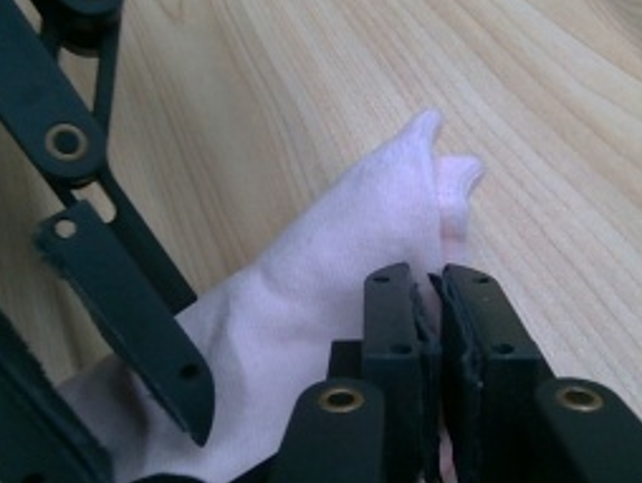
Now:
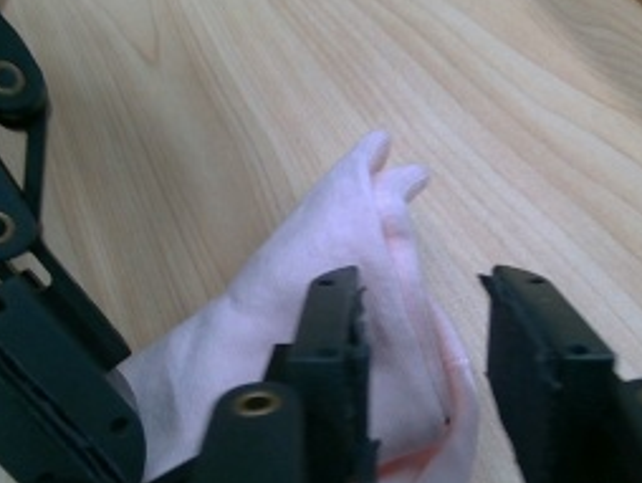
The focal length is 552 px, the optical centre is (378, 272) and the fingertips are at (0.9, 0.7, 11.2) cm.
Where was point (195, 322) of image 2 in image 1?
[219, 297]
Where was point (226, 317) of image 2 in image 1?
[257, 296]
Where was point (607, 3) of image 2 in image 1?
out of view
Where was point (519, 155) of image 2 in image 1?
[562, 138]
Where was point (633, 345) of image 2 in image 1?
out of view
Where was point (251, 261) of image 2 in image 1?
[287, 237]
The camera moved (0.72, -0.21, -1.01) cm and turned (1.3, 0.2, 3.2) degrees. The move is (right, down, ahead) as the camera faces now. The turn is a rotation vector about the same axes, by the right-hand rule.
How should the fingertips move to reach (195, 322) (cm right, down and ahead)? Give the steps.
Match in image 1: (219, 297)
Lens distortion: small
Without the rotation = (219, 297) rotated by (-1.3, -0.2, -3.2) degrees = (219, 319)
Parallax in x = 219 − 195 = 24 px
Pixels from centre = 219 − 378 = -159 px
Depth = (focal length × move right − pixels from centre × move ahead) ÷ parallax = (552 × 0.72 − (-159) × (-1.01)) ÷ 24 = (397.44 − 160.59) ÷ 24 = 236.85 ÷ 24 = 9.9 cm
Right of the camera = (x − centre x) × depth ÷ focal length = (195 − 378) × 9.9 ÷ 552 = -3.3 cm
Down from the camera = (y − centre y) × depth ÷ focal length = (322 − 272) × 9.9 ÷ 552 = 0.9 cm
Offset = (right, down, depth) − fingertips = (-3.3, 0.9, 9.9) − (0.9, 0.7, 11.2) = (-4.2, 0.2, -1.3) cm
Would closing now pinch that exact spot? maybe
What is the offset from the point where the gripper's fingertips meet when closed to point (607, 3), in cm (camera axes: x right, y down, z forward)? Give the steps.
Match in image 1: out of view, so can't triangulate
Depth by eye ≈ 21.7 cm
Right of the camera ≈ 9.1 cm
Down from the camera ≈ -10.7 cm
Offset = (right, down, depth) − fingertips = (9.1, -10.7, 21.7) − (0.9, 0.7, 11.2) = (8.2, -11.4, 10.5) cm
Would closing now pinch that exact spot? no
